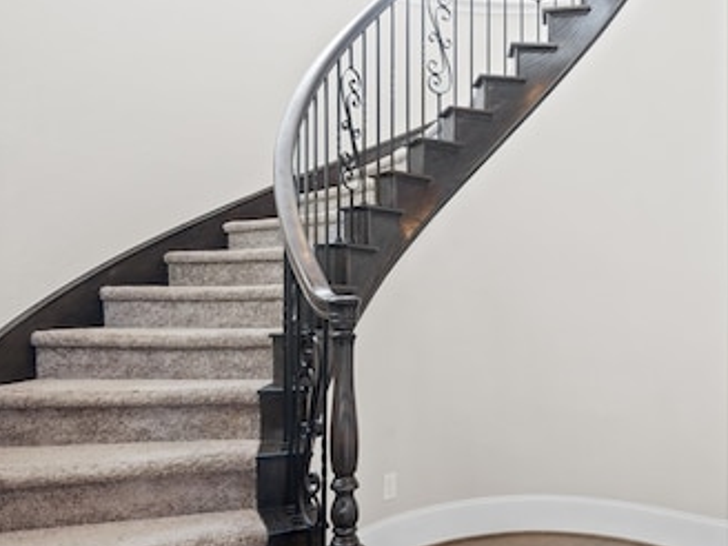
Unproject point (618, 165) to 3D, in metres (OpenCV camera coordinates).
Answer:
(1.29, -0.55, 3.27)

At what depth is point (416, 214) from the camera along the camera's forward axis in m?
3.23

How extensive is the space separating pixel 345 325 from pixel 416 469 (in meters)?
1.55

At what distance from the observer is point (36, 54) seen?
3.18 m

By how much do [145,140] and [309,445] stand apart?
7.04 feet

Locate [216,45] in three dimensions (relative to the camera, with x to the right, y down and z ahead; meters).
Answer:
(-0.78, -1.25, 4.03)

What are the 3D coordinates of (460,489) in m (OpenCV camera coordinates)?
(0.50, 1.10, 3.36)

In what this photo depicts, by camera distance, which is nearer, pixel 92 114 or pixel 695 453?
pixel 695 453

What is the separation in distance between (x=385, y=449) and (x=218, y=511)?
96 centimetres

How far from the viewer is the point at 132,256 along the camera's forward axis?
3611 millimetres

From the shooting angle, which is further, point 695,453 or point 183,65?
point 183,65

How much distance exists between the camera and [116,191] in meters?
3.58

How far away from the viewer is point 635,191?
3.21 metres

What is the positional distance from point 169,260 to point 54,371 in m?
0.88

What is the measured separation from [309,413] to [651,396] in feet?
5.97

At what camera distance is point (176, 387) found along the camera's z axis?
8.58 ft

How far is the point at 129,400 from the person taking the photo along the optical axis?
2.54 m

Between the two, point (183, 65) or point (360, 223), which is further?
point (183, 65)

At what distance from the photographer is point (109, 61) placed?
356 cm

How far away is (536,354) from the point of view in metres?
3.43

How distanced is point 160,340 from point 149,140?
4.25 feet
